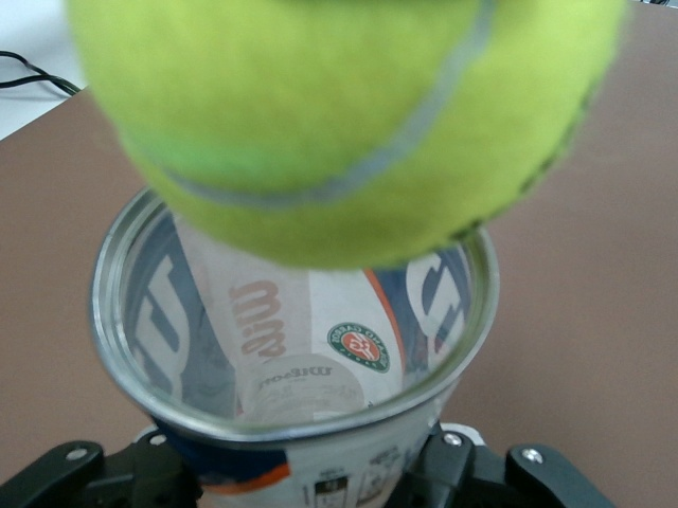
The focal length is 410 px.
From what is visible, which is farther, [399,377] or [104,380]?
[104,380]

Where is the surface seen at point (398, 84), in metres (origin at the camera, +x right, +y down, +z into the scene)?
(0.010, -0.030, 0.069)

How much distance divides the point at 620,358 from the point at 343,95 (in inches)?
12.91

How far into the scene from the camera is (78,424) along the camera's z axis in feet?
0.816

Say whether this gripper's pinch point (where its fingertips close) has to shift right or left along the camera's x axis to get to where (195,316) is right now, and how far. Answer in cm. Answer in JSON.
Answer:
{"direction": "left", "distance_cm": 3.8}

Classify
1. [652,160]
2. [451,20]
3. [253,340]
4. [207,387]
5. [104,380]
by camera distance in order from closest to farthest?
[451,20] < [207,387] < [253,340] < [104,380] < [652,160]

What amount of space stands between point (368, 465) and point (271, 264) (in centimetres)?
8.2

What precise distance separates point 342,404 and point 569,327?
21.2cm

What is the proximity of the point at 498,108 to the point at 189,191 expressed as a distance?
0.064m

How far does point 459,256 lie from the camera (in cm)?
10.9

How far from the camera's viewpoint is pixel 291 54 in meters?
0.067

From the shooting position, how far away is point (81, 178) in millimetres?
393

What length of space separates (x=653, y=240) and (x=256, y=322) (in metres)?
0.398

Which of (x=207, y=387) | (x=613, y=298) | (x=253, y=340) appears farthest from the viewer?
(x=613, y=298)

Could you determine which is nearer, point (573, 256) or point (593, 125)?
point (573, 256)

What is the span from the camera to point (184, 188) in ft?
0.293

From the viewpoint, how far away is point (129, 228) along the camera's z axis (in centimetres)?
10.3

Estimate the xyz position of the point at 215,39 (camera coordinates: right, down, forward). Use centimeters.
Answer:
(-2.1, -3.6, 6.7)

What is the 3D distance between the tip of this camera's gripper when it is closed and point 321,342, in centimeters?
3.1

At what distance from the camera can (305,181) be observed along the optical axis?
0.079m

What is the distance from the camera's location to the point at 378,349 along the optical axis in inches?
6.70

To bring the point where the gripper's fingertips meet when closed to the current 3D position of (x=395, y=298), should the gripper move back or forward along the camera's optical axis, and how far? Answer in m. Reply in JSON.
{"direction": "back", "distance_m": 0.020}

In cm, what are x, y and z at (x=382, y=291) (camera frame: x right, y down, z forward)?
(1.4, 1.2, 14.7)

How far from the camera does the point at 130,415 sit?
25.5 centimetres

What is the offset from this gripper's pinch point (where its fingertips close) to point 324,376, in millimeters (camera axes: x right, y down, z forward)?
(2, -6, 32)

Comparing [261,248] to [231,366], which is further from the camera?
[231,366]

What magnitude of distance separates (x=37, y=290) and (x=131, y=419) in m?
0.138
